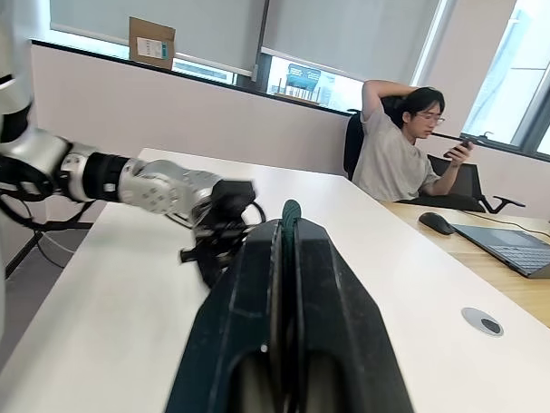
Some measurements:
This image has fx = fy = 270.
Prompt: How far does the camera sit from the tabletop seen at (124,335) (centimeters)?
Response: roughly 28.6 cm

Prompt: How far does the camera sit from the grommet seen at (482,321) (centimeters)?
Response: roughly 42.1 cm

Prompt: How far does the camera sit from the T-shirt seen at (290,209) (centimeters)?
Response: roughly 10.1 cm

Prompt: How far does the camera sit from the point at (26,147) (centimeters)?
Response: roughly 31.0 cm

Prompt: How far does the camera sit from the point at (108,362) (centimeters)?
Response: roughly 25.5 cm

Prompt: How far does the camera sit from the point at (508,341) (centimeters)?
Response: roughly 38.7 cm

